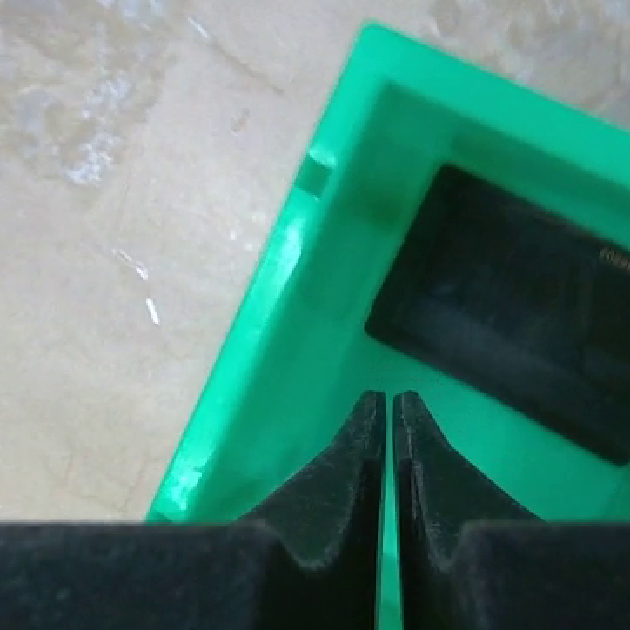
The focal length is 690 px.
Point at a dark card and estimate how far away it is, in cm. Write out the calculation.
Pixel: (540, 315)
Edges: (499, 398), (583, 230)
Size in the image = sqrt((583 - 499)^2 + (398 - 230)^2) = 188 px
Real size ≈ 5.8 cm
Distance = focal length * real size / size in the image = 690 * 5.8 / 188 = 21.3 cm
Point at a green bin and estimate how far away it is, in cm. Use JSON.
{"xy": [282, 315], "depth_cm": 15.2}
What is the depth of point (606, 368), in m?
0.208
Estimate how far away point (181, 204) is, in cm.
23.9
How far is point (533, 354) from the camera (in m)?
0.213
